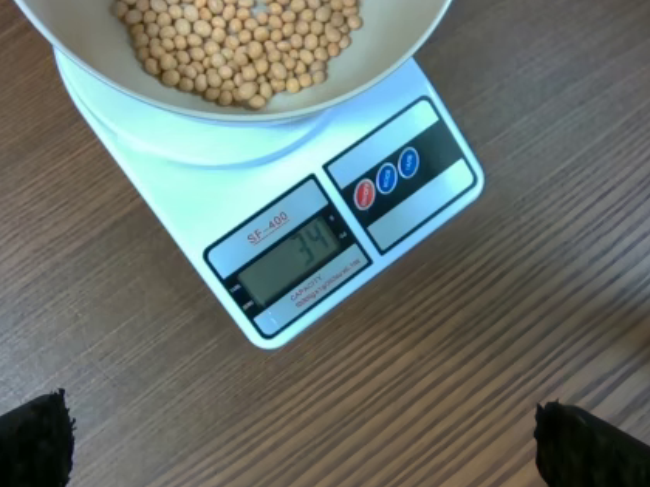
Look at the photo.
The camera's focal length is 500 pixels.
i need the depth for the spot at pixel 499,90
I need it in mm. approx. 289 mm
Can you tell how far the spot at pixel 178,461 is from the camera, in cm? approx. 25.5 cm
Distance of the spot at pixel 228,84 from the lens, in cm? approx. 21.9 cm
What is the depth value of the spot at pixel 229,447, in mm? approx. 259 mm
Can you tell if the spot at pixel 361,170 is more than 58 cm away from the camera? no
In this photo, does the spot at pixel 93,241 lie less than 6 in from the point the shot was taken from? no
